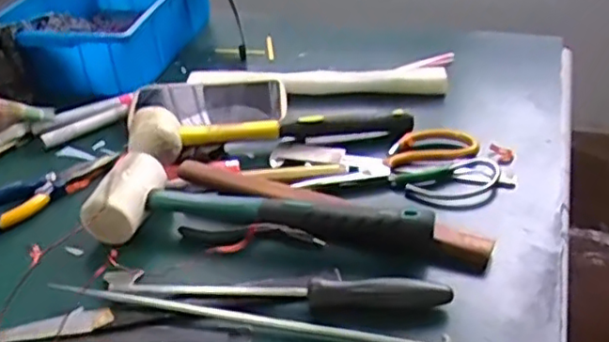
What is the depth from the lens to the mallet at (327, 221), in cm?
53.1
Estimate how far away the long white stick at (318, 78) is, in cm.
73.4
